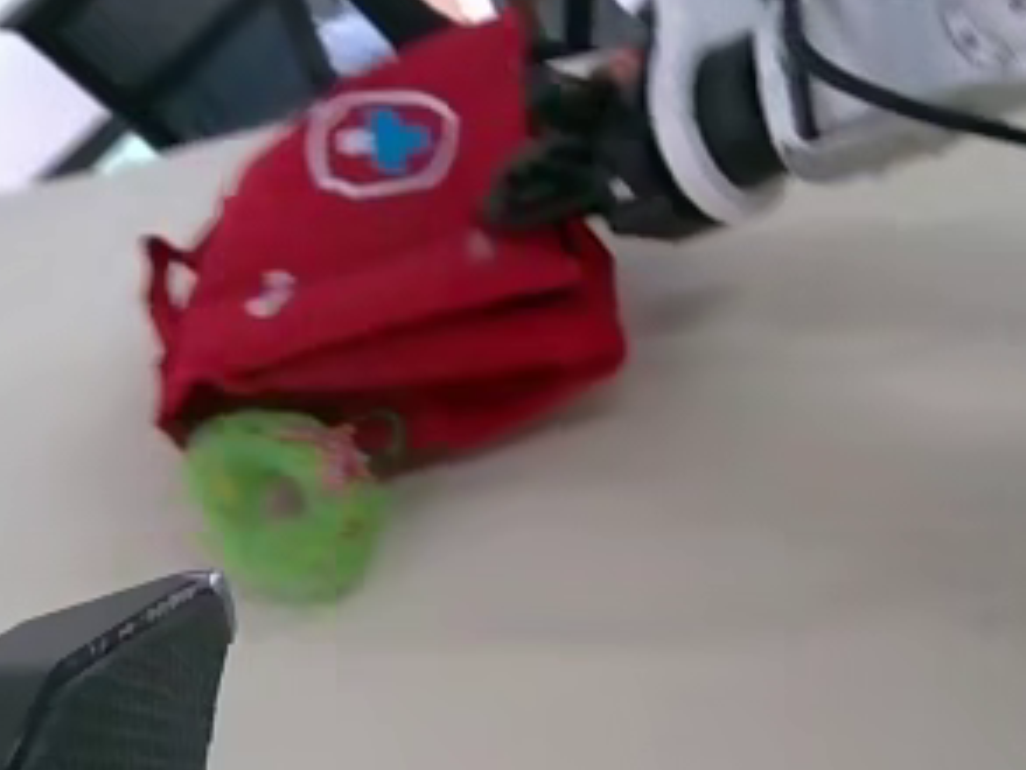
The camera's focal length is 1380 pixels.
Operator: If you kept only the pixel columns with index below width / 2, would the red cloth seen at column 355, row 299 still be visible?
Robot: yes
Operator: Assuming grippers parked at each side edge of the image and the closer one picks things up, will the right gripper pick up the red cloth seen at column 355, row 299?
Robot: no
